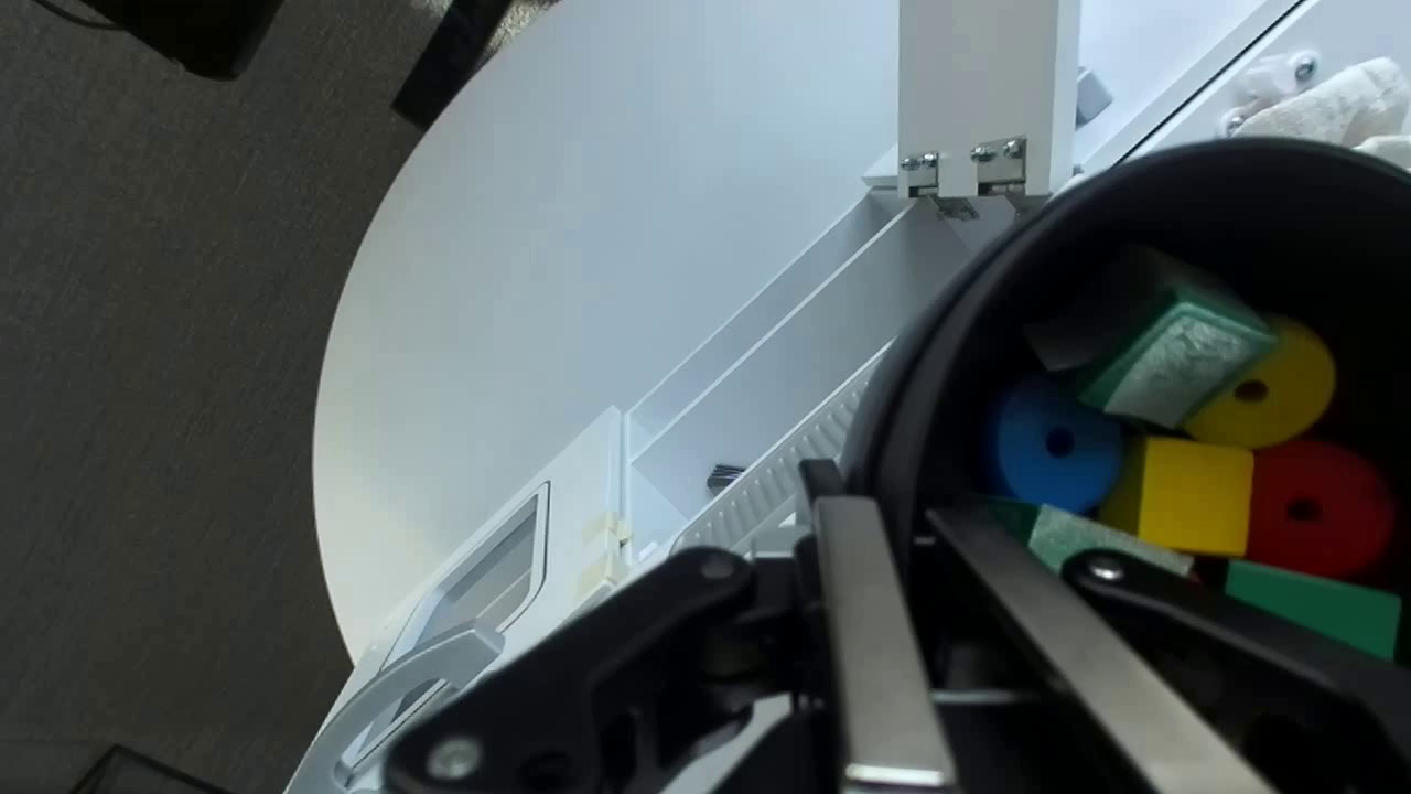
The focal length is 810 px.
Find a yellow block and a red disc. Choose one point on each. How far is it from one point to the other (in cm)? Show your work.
Yellow block: at (1177, 500), depth ≈ 17.5 cm
Red disc: at (1325, 533), depth ≈ 17.9 cm
Offset across the image ≈ 3.6 cm
Depth offset = 17.9 - 17.5 = 0.4 cm
Total distance = sqrt(offset across the image^2 + depth offset^2) = sqrt(3.6^2 + 0.4^2) = 3.6 cm
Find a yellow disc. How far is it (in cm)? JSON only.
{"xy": [1257, 417], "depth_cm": 17.9}
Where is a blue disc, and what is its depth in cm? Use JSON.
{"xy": [1031, 428], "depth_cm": 18.2}
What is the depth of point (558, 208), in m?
0.63
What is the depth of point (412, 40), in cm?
126.5
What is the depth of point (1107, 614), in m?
0.12
